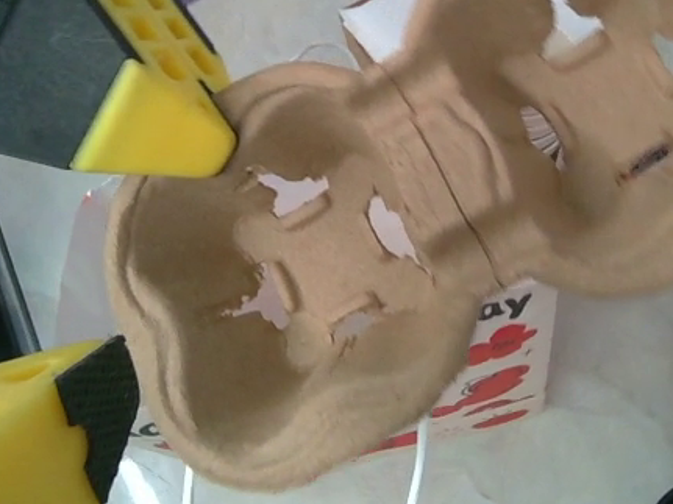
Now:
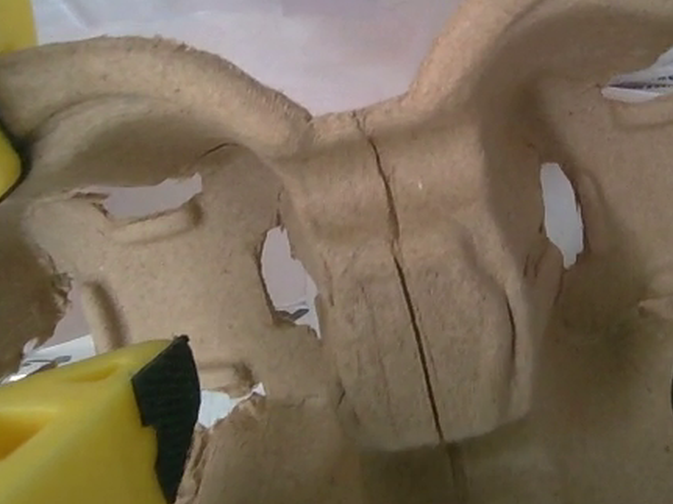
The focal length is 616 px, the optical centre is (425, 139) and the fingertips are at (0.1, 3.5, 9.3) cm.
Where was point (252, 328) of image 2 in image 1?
[373, 267]
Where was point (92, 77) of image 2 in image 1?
[262, 83]
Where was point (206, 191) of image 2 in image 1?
[331, 186]
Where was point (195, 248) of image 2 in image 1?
[330, 223]
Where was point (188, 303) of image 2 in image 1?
[332, 260]
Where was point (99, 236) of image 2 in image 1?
[275, 232]
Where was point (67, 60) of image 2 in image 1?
[251, 79]
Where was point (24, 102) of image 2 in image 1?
[234, 105]
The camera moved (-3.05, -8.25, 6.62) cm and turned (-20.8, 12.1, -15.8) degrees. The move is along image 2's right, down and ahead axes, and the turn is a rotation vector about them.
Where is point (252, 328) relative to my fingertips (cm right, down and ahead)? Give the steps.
In image 1: (373, 267)
Lens distortion: small
Without the rotation = (373, 267) rotated by (20.8, -12.1, 15.8) degrees = (235, 5)
Disparity in y = 5 - 328 = -323 px
Pixels from centre = 5 - 139 = -134 px
Depth = (focal length * move down - pixels from centre * move ahead) / disparity = (616 * (-8.25) - (-134) * 6.62) / (-323) = (-5082 - (-887.08)) / (-323) = -4194.92 / (-323) = 13.0 cm
Right of the camera = (x - centre x) * depth / focal length = (252 - 425) * 13.0 / 616 = -3.7 cm
Down from the camera = (y - centre y) * depth / focal length = (328 - 139) * 13.0 / 616 = 4.0 cm
From the fingertips = (right, down, depth) - fingertips = (-3.7, 4.0, 13.0) - (0.1, 3.5, 9.3) = (-3.8, 0.5, 3.7) cm
Would closing now pinch that exact spot? no
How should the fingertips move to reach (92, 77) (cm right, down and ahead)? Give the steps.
In image 1: (262, 83)
Lens distortion: small
Without the rotation = (262, 83) rotated by (20.8, -12.1, 15.8) degrees = (143, -251)
Disparity in y = -251 - 77 = -328 px
Pixels from centre = -251 - 139 = -390 px
Depth = (focal length * move down - pixels from centre * move ahead) / disparity = (616 * (-8.25) - (-390) * 6.62) / (-328) = (-5082 - (-2581.8)) / (-328) = -2500.2 / (-328) = 7.6 cm
Right of the camera = (x - centre x) * depth / focal length = (92 - 425) * 7.6 / 616 = -4.1 cm
Down from the camera = (y - centre y) * depth / focal length = (77 - 139) * 7.6 / 616 = -0.8 cm
From the fingertips = (right, down, depth) - fingertips = (-4.1, -0.8, 7.6) - (0.1, 3.5, 9.3) = (-4.2, -4.3, -1.7) cm
Would closing now pinch that exact spot? no
